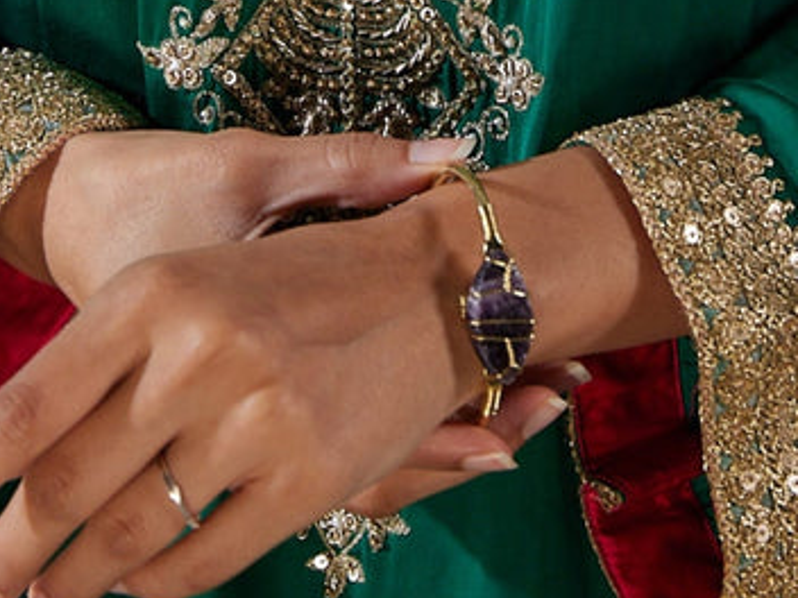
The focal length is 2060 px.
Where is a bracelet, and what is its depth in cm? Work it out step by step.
Pixel: (495, 302)
Edges: (465, 166), (497, 411)
Size in pixels = sqrt((497 - 465)^2 + (411 - 166)^2) = 247 px
Actual size ≈ 5.9 cm
Depth = focal length * actual size / size in pixels = 2060 * 5.9 / 247 = 49.2 cm
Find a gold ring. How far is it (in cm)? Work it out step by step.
Pixel: (177, 494)
Edges: (159, 456), (196, 531)
Size in pixels = sqrt((196 - 159)^2 + (531 - 456)^2) = 84 px
Actual size ≈ 1.9 cm
Depth = focal length * actual size / size in pixels = 2060 * 1.9 / 84 = 46.6 cm
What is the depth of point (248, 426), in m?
0.47
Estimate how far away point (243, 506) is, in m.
0.48
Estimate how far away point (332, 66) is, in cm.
58.3
